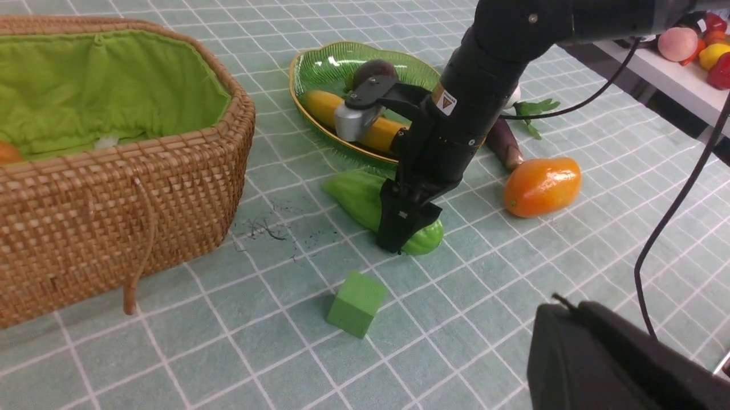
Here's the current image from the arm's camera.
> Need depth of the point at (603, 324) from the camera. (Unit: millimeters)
103 mm.
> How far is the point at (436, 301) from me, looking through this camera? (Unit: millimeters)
483 mm.
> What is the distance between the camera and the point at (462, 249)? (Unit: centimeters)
54.1 cm.
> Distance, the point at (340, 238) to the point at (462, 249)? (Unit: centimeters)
13.3 cm.
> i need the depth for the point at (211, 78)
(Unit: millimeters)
398 mm.
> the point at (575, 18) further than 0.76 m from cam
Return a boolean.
False
